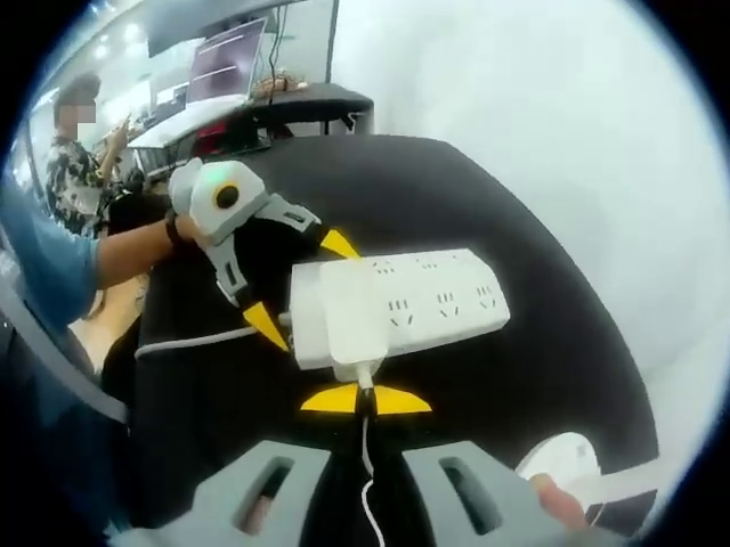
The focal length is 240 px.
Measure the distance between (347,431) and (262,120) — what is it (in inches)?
50.00

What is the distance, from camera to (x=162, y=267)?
0.750 ft

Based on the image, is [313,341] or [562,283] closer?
[313,341]

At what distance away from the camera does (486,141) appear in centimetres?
49.6

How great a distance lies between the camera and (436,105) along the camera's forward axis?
2.050 feet

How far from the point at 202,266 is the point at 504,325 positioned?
0.35 meters

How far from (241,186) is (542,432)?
1.189ft

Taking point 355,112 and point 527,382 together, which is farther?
point 355,112

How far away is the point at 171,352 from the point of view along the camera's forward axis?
6.62 inches

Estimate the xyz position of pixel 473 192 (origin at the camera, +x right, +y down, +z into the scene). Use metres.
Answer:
(0.211, -0.164, 0.420)

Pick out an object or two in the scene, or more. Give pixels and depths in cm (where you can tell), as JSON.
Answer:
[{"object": "thin white cord", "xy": [365, 454]}, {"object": "table", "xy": [456, 205], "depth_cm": 37.3}]

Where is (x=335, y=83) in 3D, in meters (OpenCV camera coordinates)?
(-0.255, -1.614, 1.545)

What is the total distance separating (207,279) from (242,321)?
0.08 meters

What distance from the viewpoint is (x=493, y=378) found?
0.19 m

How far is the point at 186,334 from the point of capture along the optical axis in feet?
0.60

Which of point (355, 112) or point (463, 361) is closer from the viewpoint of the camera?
point (463, 361)

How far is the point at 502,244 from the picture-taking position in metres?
0.32

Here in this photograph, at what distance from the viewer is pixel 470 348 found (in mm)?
211
